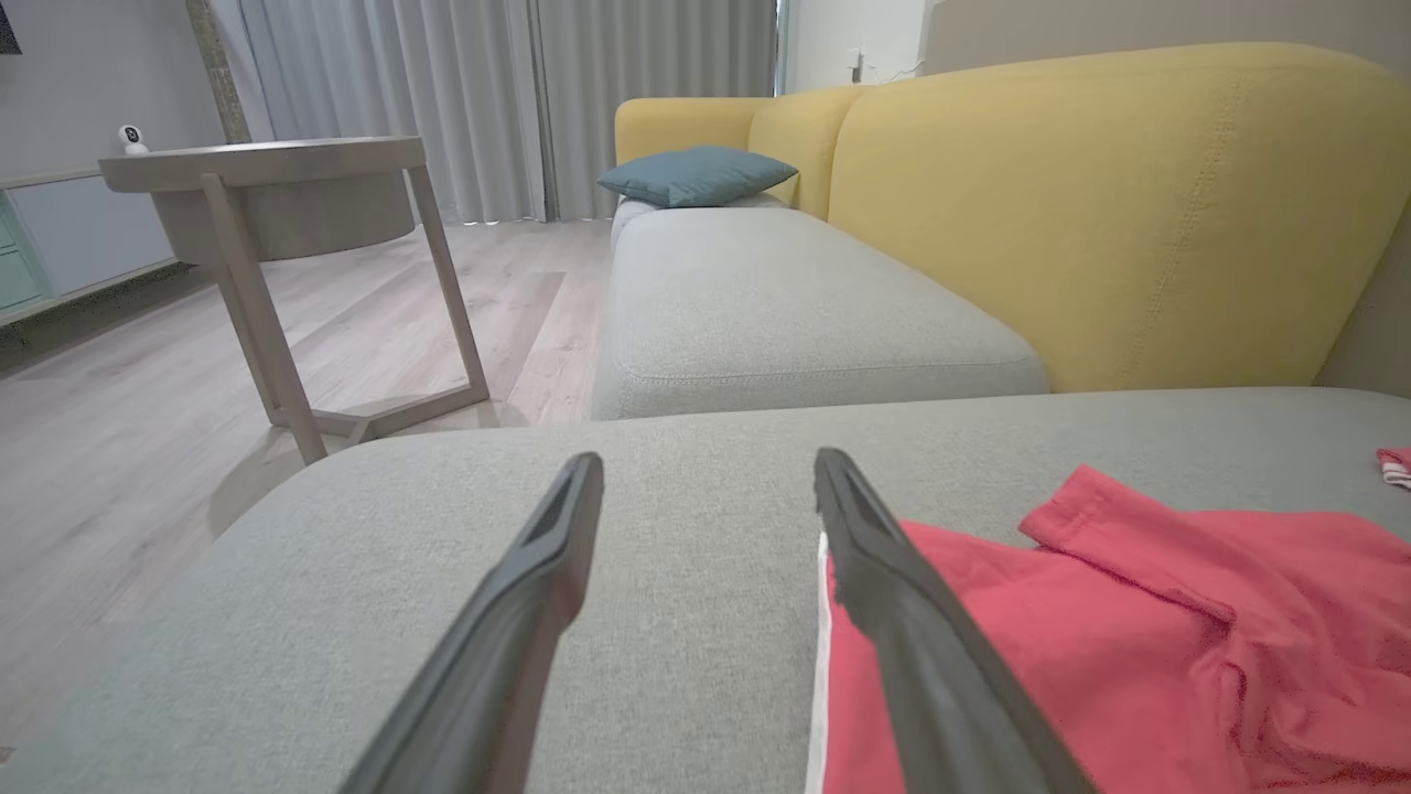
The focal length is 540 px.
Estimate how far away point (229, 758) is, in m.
0.20
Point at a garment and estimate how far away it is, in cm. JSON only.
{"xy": [1197, 632], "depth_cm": 18.8}
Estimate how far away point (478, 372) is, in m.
1.25
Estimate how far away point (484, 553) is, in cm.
30.0
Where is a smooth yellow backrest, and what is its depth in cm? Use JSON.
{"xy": [1149, 196], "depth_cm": 56.4}
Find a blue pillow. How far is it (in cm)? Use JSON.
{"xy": [708, 174], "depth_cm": 161.2}
